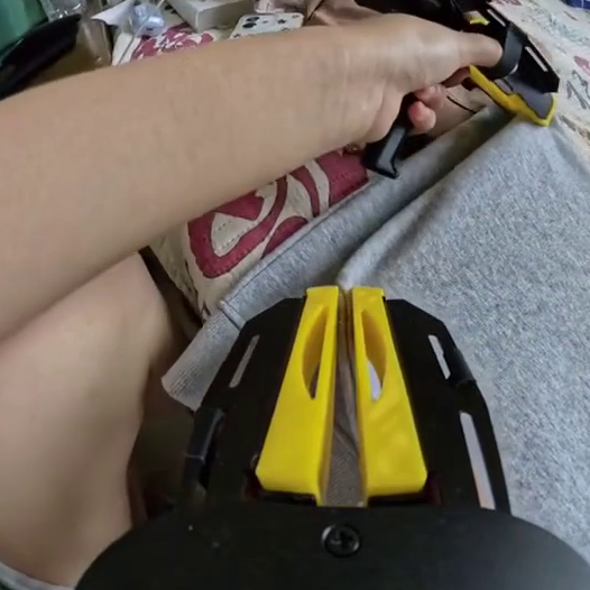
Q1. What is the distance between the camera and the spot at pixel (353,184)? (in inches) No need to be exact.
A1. 12

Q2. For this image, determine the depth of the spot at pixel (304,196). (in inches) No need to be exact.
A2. 12

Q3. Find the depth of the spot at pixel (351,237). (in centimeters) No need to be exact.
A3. 27

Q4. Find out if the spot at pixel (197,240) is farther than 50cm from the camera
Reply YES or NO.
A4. NO

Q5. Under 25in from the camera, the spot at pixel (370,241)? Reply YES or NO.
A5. YES

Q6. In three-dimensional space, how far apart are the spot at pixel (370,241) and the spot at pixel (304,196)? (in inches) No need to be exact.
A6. 3

